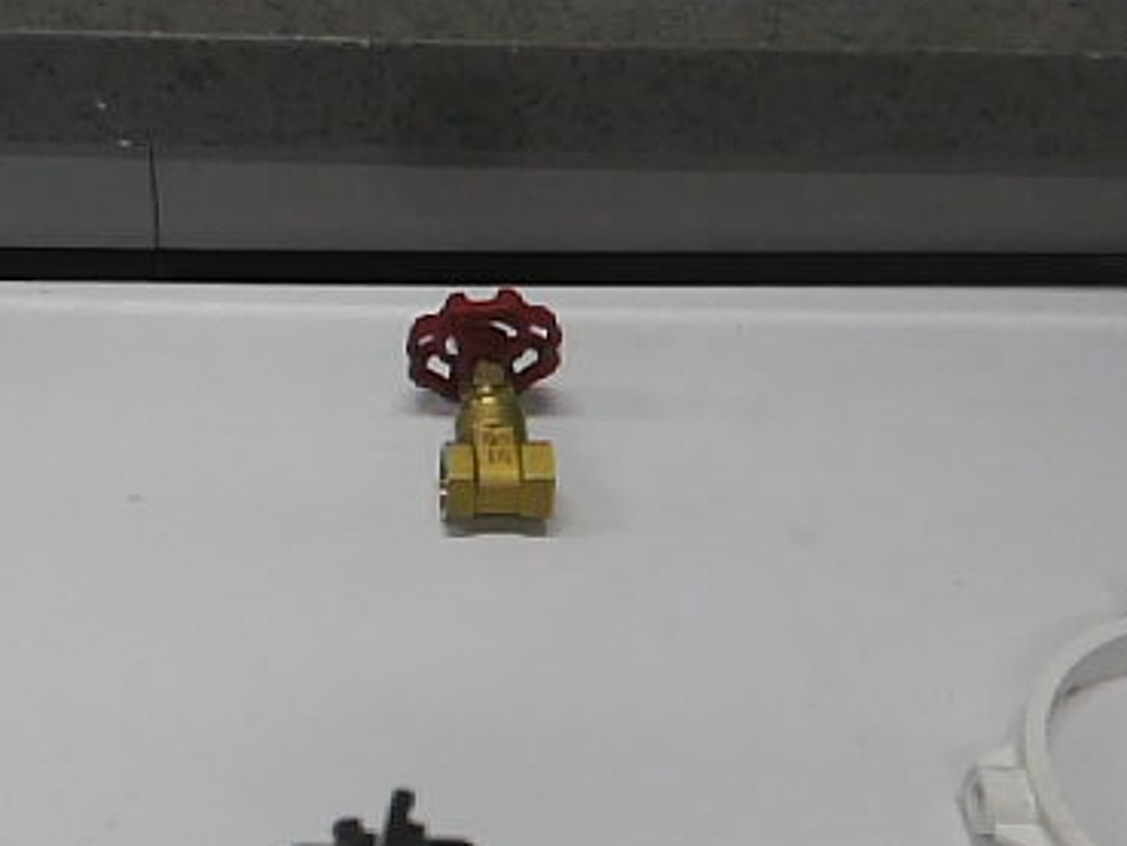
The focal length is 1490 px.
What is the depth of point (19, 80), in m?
0.50
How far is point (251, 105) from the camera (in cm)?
50.6
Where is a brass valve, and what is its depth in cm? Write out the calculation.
Location: (477, 352)
Opposite edges: (485, 300), (485, 517)
Size in the image = 517 - 300 = 217 px
True size: about 7.3 cm
Depth = focal length * true size / size in the image = 1490 * 7.3 / 217 = 50.1 cm
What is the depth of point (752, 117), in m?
0.51
